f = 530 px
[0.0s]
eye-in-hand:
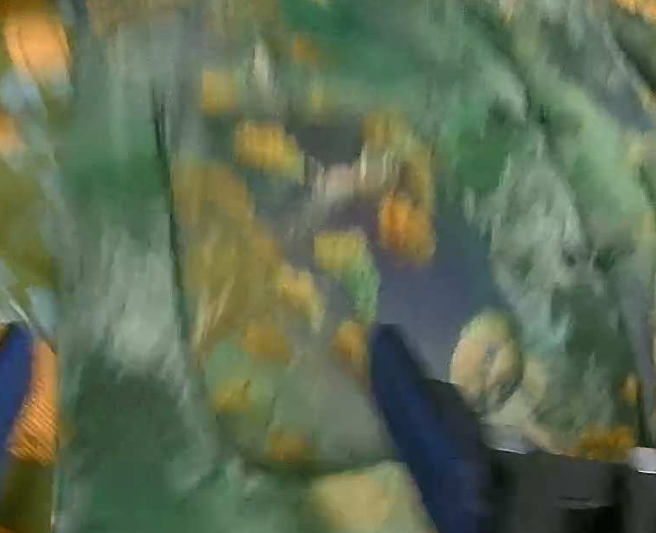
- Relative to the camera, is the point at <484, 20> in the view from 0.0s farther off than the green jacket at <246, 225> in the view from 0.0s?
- yes
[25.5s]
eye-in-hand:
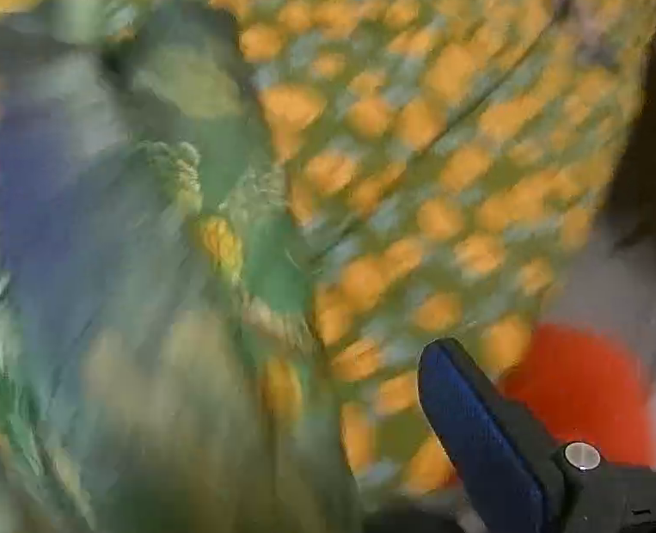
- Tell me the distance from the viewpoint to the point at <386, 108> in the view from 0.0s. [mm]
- 247 mm
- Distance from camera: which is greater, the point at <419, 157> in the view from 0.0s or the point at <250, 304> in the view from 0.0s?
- the point at <419, 157> in the view from 0.0s
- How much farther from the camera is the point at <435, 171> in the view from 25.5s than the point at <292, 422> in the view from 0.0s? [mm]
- 299 mm
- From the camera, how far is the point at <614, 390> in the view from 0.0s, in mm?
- 225 mm
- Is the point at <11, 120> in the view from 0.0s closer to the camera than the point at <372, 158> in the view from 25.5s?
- yes
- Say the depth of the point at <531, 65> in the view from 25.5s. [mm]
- 586 mm
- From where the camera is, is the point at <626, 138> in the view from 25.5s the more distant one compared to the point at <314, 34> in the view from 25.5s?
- yes
